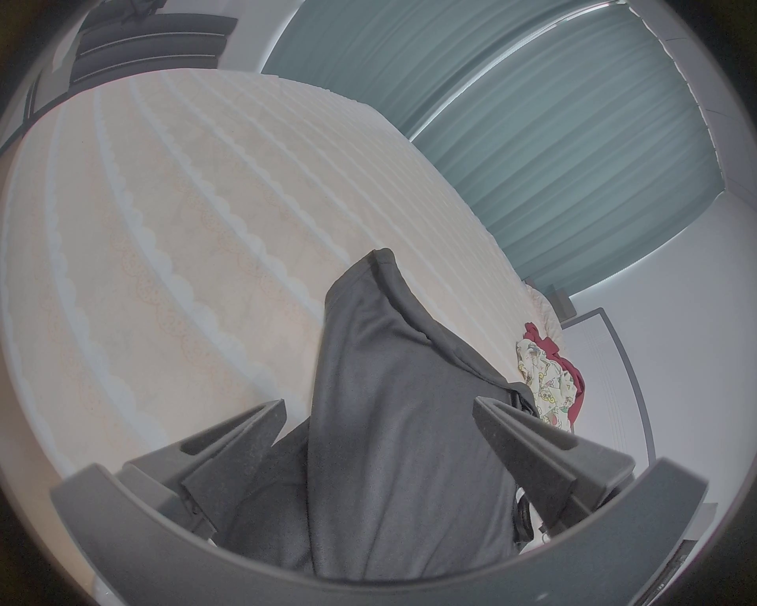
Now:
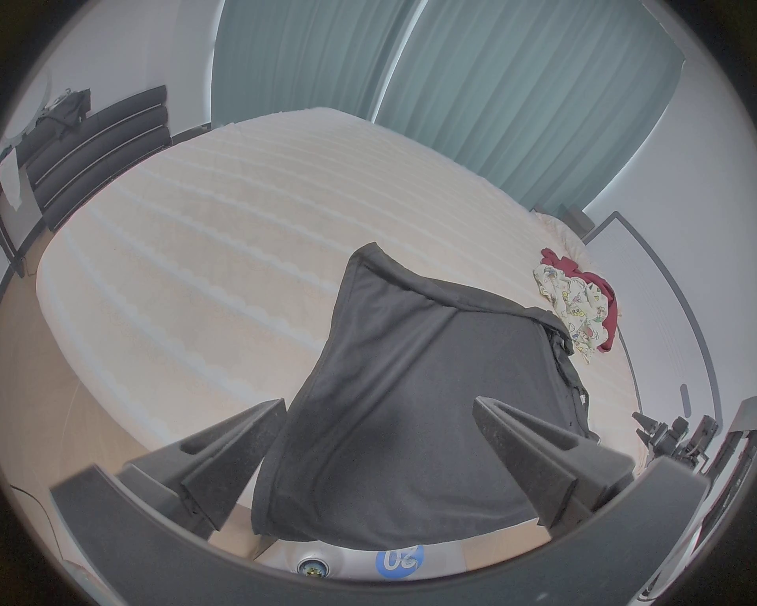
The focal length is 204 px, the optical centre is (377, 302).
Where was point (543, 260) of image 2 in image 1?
[526, 335]
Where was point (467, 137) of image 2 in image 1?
[489, 191]
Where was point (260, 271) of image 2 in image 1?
[213, 233]
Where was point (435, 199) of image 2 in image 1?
[447, 235]
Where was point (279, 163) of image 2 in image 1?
[303, 128]
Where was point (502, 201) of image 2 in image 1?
[503, 263]
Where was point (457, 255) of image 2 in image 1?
[455, 303]
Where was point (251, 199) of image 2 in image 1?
[251, 146]
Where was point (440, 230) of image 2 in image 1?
[445, 270]
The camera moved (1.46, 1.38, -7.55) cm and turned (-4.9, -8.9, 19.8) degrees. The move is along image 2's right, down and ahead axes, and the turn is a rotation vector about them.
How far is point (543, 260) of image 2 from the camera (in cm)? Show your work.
Same point in image 1: (526, 335)
Lens distortion: too large to triangulate
Depth by eye ≈ 60.4 cm
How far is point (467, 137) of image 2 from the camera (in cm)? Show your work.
Same point in image 1: (489, 191)
Lens distortion: too large to triangulate
Depth by eye ≈ 108.6 cm
